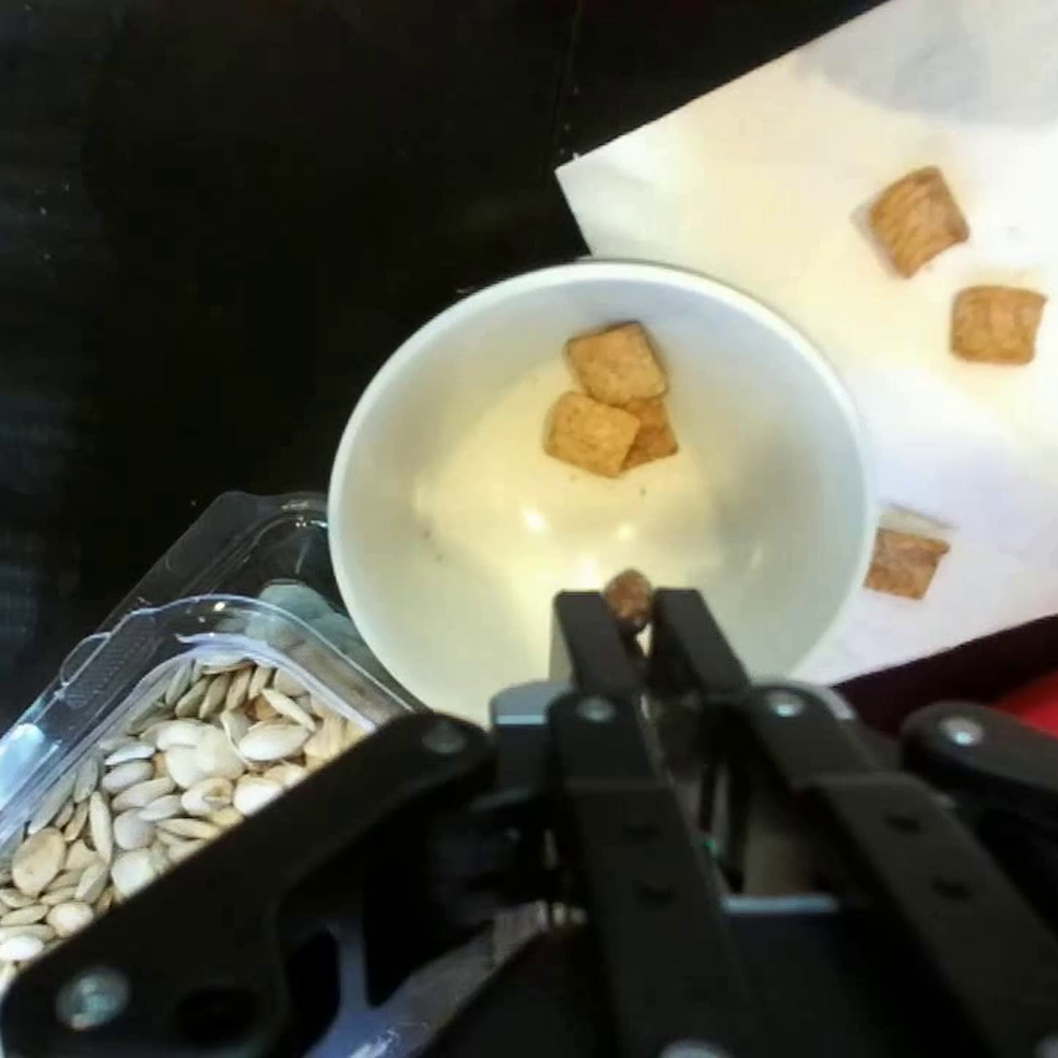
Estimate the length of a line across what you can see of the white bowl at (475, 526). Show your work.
Actual size ≈ 10.7 cm
Edge pixels: (330, 522), (860, 441)
Apparent size = √((860 − 330)² + (522 − 441)²) = 536 px
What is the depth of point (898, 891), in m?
0.089
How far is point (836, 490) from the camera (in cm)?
22.3
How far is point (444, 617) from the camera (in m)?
0.258
